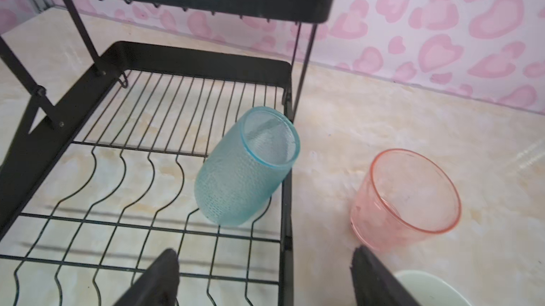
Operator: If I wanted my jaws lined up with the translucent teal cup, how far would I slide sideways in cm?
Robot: Left 0.9 cm.
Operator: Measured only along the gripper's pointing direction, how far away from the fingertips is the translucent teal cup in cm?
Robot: Around 9.3 cm.
